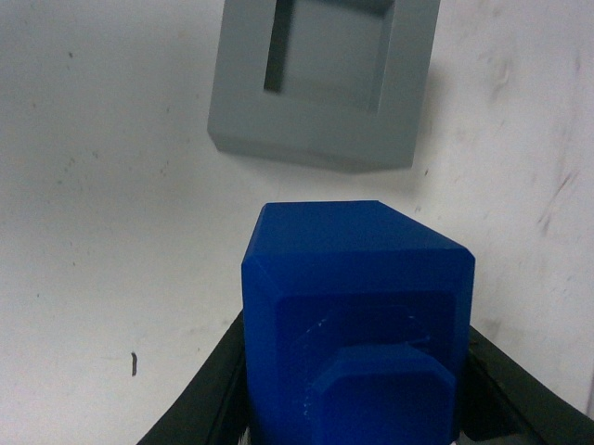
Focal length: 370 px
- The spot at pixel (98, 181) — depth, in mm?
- about 217 millimetres
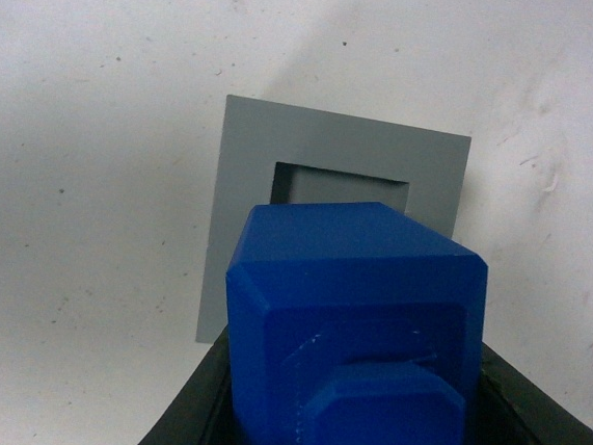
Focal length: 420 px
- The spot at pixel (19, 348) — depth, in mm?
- about 221 millimetres
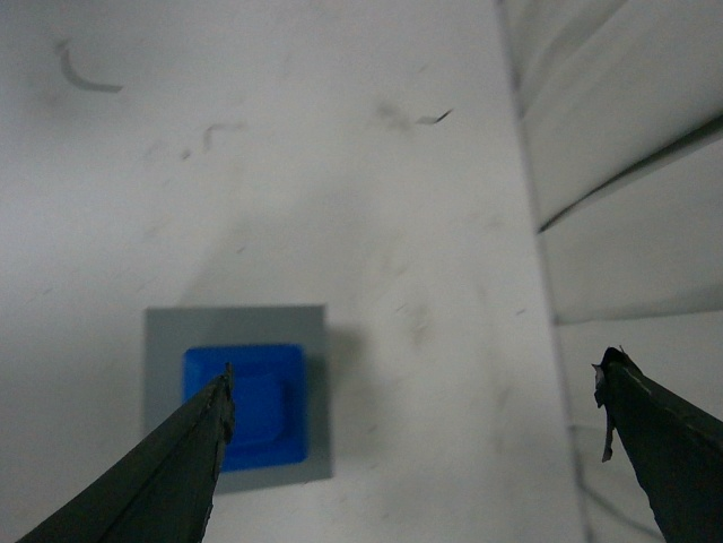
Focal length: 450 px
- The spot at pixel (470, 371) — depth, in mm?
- about 354 millimetres
